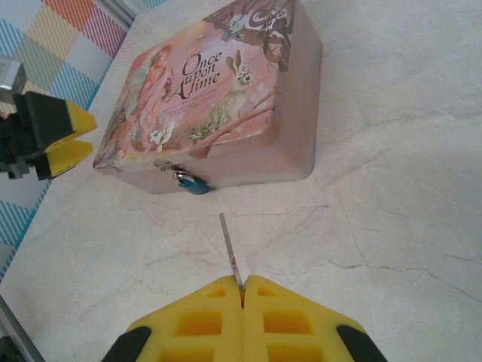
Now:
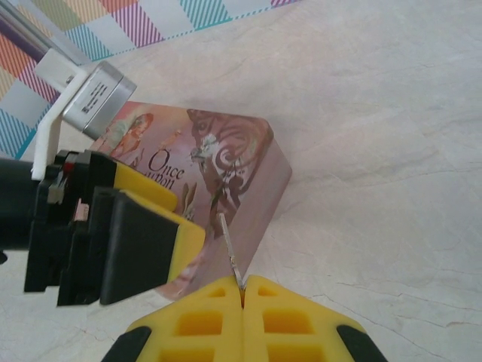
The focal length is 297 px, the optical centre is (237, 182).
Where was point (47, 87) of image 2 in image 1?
[110, 40]
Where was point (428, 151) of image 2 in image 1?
out of view
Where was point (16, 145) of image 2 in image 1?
[84, 100]
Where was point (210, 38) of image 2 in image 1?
out of view
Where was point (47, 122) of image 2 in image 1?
moved
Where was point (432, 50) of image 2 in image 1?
out of view
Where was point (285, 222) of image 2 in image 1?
[368, 174]
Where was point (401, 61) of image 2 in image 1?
out of view
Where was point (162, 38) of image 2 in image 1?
out of view
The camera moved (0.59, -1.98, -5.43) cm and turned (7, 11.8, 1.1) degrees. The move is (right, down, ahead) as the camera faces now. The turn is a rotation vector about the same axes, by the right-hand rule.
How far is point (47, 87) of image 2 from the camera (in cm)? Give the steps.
Same point in image 1: (110, 40)
Lens distortion: small
With the camera's turn undone = (110, 40) rotated by (-7, -11.8, -1.1) degrees = (36, 72)
Disparity in y = 72 - 87 = -15 px
Pixels from centre = 72 - 182 = -110 px
Depth = (focal length * move down - pixels from centre * move ahead) / disparity = (297 * (-1.98) - (-110) * (-5.43)) / (-15) = (-588.06 - 597.3) / (-15) = -1185.36 / (-15) = 79.0 cm
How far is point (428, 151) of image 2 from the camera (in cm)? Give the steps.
Same point in image 1: out of view, so can't triangulate
Depth by eye ~ 28.4 cm
